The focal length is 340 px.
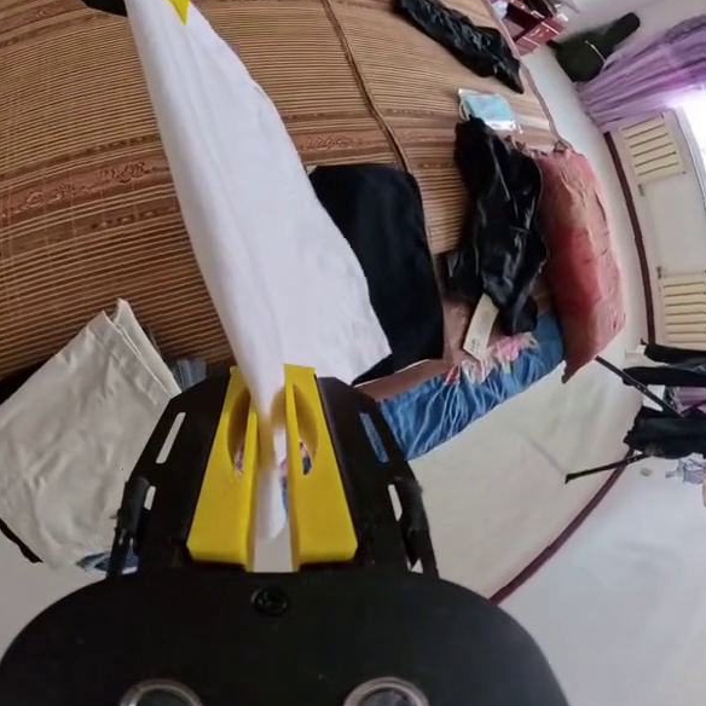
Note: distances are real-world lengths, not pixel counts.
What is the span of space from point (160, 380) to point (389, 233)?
31.1cm

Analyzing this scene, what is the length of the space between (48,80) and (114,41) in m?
0.121

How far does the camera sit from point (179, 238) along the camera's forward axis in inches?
13.70

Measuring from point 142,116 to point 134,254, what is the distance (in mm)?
204

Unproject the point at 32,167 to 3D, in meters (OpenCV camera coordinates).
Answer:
(-0.386, -0.234, 0.253)

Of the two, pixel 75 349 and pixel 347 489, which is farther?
pixel 75 349

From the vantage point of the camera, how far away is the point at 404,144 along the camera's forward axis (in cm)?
49.6

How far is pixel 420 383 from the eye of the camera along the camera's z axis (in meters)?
0.515

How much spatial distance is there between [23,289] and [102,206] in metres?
0.138

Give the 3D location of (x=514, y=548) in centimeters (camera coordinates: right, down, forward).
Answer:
(95.6, 107.7, 168.3)

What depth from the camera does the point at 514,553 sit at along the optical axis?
1.686m

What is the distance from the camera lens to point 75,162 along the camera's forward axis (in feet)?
0.924

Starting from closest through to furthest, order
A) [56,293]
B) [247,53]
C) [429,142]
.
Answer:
1. [56,293]
2. [247,53]
3. [429,142]

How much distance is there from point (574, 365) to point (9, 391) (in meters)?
0.982

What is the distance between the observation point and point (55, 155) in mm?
268

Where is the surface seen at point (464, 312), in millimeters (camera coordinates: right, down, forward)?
(185, -63, 551)

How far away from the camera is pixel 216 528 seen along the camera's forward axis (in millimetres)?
60

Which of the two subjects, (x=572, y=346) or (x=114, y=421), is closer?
(x=114, y=421)

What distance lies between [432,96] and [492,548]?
6.278 ft

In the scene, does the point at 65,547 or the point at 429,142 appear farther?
the point at 429,142

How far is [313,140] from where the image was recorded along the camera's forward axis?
42.9cm

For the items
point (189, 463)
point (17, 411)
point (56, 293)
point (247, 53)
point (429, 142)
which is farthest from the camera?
point (429, 142)

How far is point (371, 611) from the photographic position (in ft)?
0.152
